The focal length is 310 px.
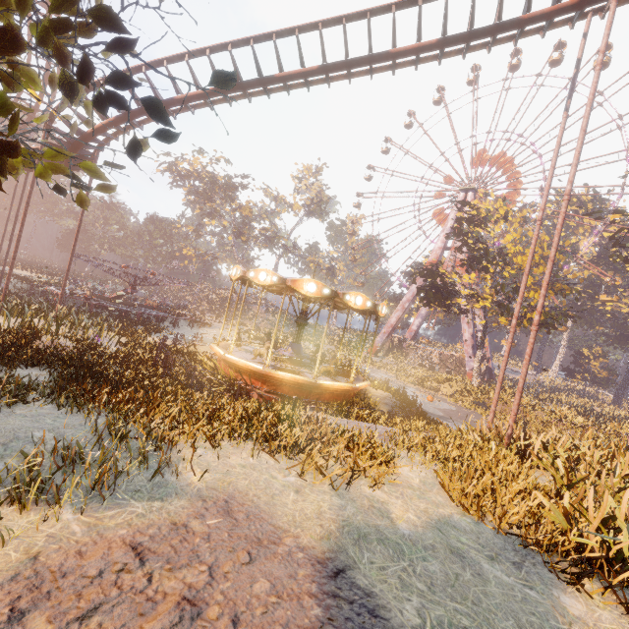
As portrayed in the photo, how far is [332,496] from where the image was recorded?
15.3 feet

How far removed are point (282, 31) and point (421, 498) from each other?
622 inches

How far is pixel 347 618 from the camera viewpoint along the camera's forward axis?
9.19ft

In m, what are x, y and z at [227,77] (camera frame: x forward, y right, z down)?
(2.19, -0.61, -1.66)

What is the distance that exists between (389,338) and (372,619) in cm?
4843

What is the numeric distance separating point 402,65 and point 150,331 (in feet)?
66.5

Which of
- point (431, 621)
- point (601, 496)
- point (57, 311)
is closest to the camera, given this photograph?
point (431, 621)

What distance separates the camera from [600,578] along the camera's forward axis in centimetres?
430

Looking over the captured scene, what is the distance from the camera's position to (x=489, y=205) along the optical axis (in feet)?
95.4

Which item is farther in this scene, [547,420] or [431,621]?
[547,420]

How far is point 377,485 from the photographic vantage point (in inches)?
205

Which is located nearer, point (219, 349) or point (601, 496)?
point (601, 496)

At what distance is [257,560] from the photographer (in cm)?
318

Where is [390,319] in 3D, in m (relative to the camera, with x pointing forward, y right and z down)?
(47.78, 11.57, 0.82)

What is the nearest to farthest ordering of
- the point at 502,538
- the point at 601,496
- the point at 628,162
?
the point at 502,538, the point at 601,496, the point at 628,162

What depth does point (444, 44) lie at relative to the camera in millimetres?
11594

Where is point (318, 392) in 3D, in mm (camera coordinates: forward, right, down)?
(12758, 179, 3170)

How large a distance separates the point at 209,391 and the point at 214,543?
986cm

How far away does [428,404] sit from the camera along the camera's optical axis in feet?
75.9

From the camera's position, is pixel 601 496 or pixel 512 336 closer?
pixel 601 496

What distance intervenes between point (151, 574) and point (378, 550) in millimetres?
2479

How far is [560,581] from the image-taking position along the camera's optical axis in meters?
4.03

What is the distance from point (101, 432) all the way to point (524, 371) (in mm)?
10456
